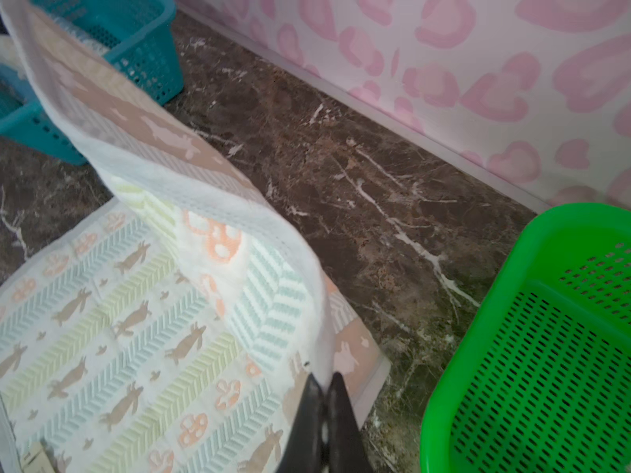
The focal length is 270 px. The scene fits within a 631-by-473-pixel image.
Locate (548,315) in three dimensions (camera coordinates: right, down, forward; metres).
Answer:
(0.239, 0.076, 0.266)

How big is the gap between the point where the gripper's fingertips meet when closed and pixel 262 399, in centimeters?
20.7

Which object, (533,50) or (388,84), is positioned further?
(388,84)

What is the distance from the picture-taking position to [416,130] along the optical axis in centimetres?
37.9

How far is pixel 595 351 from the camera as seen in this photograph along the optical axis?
251mm

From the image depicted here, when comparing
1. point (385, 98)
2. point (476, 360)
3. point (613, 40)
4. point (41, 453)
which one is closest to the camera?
point (476, 360)

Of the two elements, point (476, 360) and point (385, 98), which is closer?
point (476, 360)

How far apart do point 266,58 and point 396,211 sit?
0.334m

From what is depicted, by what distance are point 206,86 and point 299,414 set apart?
47.9cm

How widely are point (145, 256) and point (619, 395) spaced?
0.512 m

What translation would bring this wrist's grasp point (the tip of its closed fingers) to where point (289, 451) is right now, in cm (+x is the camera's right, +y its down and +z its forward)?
(-0.8, -0.3, -3.2)

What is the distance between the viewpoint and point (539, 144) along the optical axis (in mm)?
294

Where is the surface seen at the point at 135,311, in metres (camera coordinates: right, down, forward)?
(-0.205, 0.080, 0.308)

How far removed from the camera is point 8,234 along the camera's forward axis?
1.174ft

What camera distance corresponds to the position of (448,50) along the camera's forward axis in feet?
0.950

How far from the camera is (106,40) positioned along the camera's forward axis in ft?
1.596

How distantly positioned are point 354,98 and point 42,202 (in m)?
0.461

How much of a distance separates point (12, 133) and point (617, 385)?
654 millimetres

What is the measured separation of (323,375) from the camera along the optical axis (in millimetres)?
74

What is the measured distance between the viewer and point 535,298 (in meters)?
0.274

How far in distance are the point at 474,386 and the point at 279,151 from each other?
0.344 meters

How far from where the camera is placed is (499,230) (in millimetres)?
309

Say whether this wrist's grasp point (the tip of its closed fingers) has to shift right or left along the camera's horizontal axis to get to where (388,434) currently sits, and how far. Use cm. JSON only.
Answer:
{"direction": "right", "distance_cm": 6.7}

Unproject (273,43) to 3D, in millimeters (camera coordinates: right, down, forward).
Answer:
(-72, -312, 462)

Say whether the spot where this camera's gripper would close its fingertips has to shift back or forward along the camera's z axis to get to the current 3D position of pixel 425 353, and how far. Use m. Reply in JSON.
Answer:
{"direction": "forward", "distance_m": 0.174}

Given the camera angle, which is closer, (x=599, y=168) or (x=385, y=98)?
(x=599, y=168)

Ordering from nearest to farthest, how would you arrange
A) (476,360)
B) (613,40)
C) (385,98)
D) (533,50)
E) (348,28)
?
1. (476,360)
2. (613,40)
3. (533,50)
4. (348,28)
5. (385,98)
